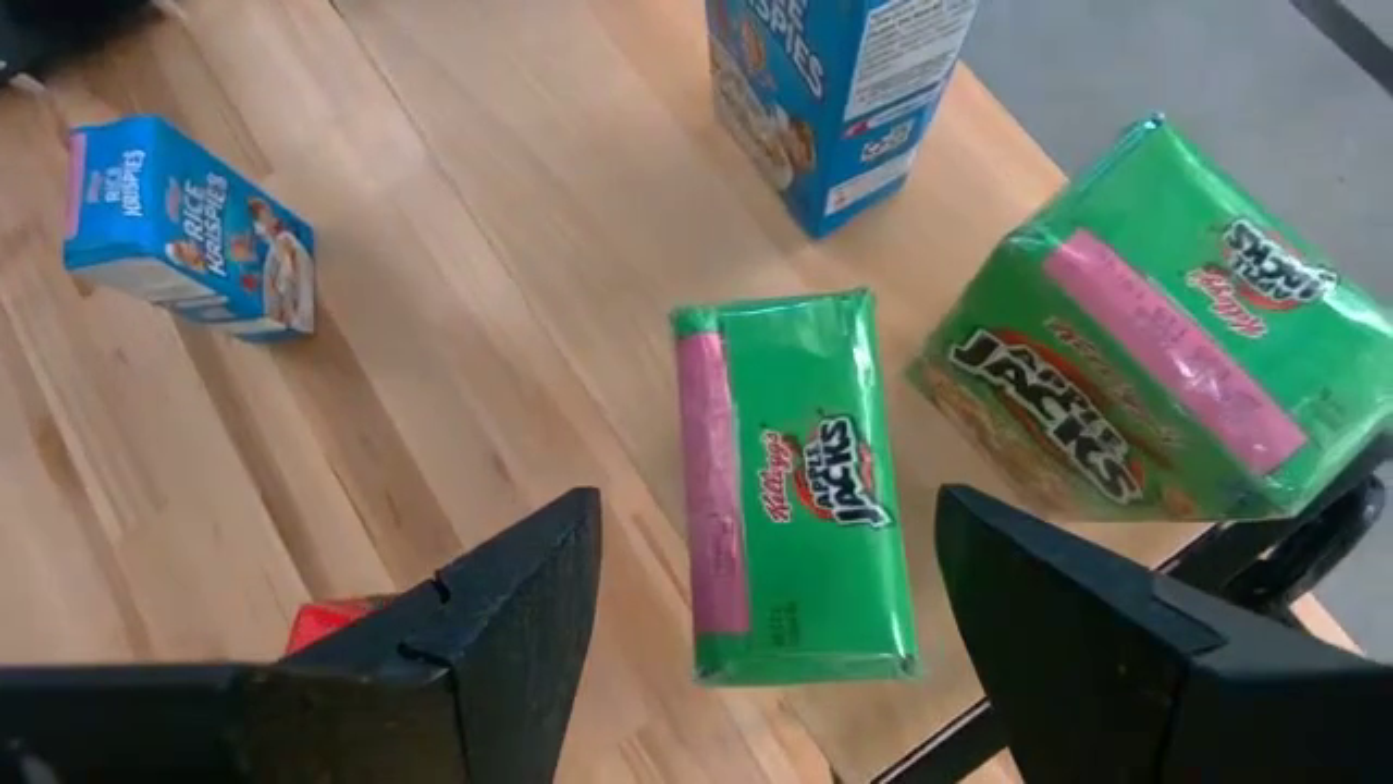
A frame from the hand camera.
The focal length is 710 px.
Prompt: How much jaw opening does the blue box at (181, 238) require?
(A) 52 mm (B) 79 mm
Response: B

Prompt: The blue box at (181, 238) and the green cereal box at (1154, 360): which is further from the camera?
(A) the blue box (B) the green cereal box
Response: A

